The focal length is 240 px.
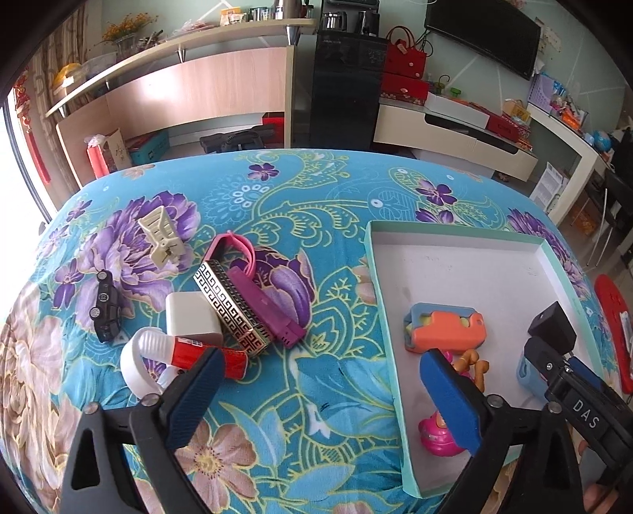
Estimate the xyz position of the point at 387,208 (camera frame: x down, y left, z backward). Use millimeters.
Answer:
(-84, -79, -274)

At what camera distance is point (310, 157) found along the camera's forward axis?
0.322 metres

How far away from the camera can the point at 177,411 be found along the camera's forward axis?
0.063m

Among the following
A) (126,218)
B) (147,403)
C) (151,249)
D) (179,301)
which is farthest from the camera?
(126,218)

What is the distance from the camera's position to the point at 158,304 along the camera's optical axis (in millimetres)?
183

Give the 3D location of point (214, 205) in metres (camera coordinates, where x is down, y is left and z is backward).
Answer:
(-0.088, 0.127, -0.260)

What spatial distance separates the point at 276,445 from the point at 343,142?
1.260 m

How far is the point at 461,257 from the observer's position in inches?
9.31

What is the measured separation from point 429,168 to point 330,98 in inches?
34.32

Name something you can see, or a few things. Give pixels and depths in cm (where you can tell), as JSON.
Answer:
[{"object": "white tape ring", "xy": [134, 363]}, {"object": "red-and-white tube", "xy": [190, 350], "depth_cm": 13.1}, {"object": "purple strap", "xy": [250, 256], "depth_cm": 20.8}, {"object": "white block", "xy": [190, 316], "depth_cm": 15.4}, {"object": "gold patterned bangle", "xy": [233, 308]}, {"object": "pink toy", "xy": [435, 435], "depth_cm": 12.0}]

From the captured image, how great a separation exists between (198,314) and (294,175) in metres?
0.216

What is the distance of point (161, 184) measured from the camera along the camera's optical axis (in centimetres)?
28.8

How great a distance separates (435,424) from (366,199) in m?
0.246

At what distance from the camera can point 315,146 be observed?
111.0 centimetres

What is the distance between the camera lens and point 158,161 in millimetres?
1146

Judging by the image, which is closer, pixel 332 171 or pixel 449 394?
pixel 449 394

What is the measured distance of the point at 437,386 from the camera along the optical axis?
8.8 cm

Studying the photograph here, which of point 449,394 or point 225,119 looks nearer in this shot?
point 449,394
